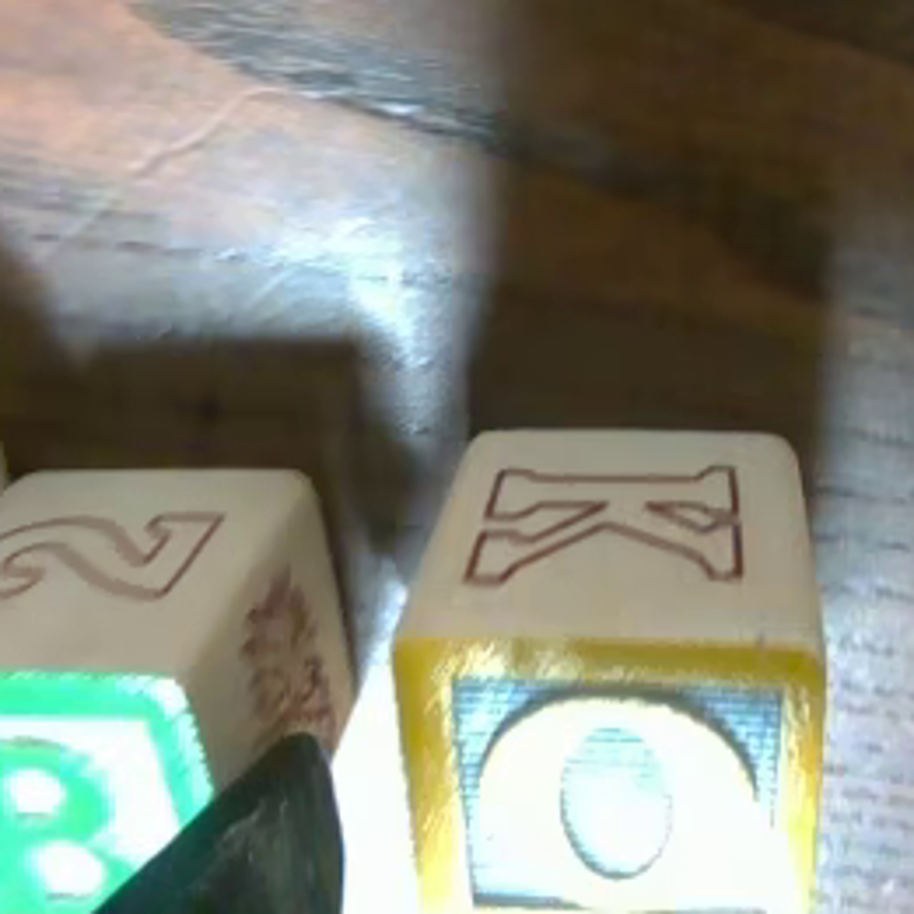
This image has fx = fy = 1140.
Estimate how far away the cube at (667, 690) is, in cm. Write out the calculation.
Actual size ≈ 2.9 cm
Edges: (396, 683), (820, 694)
Size in the image = sqrt((820 - 396)^2 + (694 - 683)^2) = 424 px
Depth = focal length * actual size / size in the image = 1140 * 2.9 / 424 = 7.8 cm
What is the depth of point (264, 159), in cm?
9.4
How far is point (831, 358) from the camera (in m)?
0.10
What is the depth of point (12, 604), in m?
0.09
